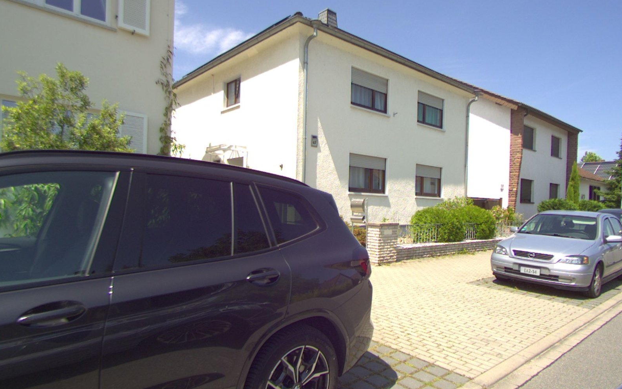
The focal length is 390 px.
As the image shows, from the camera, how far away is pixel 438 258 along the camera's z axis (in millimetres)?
10372

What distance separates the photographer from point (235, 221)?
223 cm

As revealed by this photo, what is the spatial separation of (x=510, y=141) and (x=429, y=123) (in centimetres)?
765

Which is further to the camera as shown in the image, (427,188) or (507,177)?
(507,177)

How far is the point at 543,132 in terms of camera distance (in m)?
23.5

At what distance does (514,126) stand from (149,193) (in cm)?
2231

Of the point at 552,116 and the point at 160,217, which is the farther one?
the point at 552,116

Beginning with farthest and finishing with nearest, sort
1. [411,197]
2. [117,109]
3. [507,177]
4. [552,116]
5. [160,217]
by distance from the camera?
[552,116] > [507,177] > [411,197] > [117,109] > [160,217]

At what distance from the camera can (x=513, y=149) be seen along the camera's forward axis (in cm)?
2074

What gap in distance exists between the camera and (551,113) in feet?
73.3

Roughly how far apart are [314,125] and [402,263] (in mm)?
4878

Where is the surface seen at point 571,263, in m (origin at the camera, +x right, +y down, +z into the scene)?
(4.34, 1.11, 6.52)

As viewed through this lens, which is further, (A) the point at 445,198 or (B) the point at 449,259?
(A) the point at 445,198

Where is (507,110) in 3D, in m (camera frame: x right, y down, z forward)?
(10.42, -4.28, 20.98)

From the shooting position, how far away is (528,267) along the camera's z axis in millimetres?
6892

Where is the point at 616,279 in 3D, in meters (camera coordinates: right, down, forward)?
(6.45, 1.74, 8.26)

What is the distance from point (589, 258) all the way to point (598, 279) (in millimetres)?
427

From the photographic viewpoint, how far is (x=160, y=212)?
1862 mm

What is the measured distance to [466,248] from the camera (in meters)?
11.7

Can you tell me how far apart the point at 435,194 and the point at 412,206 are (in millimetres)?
1834

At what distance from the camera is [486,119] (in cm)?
2180

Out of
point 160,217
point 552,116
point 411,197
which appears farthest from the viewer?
point 552,116

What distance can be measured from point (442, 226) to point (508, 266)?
394 centimetres
